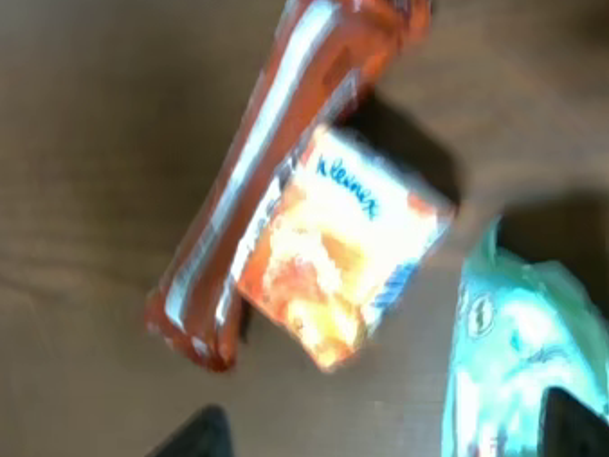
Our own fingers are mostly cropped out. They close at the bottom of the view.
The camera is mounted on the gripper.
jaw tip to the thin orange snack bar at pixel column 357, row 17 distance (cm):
15
